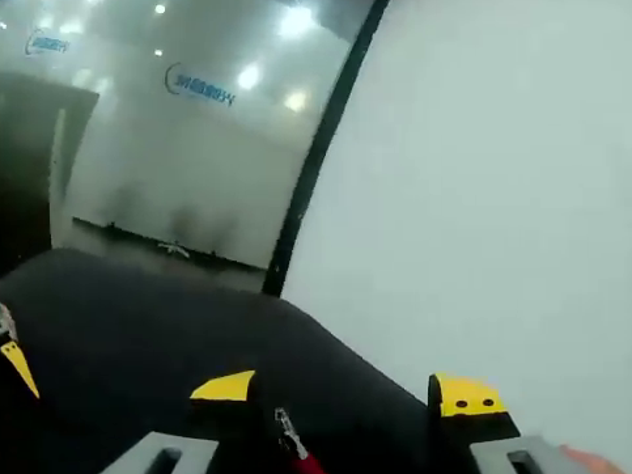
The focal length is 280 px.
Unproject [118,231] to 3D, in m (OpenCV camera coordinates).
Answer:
(-0.581, -0.024, 0.660)

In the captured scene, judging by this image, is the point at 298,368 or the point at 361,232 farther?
the point at 361,232

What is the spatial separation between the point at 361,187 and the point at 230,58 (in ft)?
1.952

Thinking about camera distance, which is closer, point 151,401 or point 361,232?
point 151,401

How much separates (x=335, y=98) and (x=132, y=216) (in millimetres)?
763

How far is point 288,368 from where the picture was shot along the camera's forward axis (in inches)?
15.41

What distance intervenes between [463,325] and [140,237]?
0.823 m

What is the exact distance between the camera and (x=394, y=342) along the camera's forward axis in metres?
0.467

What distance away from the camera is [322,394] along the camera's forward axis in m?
0.339

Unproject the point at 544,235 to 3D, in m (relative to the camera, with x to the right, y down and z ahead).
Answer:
(0.316, -0.007, 0.289)

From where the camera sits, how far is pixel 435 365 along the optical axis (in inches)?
15.09

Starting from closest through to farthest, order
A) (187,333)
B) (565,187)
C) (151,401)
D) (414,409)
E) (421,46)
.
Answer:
1. (151,401)
2. (565,187)
3. (414,409)
4. (187,333)
5. (421,46)

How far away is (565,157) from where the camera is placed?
0.897 feet

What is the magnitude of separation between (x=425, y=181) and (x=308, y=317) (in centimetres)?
44.9

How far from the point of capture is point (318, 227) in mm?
789

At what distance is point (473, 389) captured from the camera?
0.077 metres

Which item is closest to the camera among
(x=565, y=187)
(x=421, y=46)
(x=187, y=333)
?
(x=565, y=187)

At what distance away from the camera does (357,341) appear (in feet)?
1.793

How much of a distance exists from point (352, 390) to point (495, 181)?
407 millimetres

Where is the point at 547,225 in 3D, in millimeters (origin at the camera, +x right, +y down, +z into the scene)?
(321, -20, 288)

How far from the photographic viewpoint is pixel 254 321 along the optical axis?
552mm

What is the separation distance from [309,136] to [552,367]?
2.959 ft

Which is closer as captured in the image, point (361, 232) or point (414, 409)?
point (414, 409)
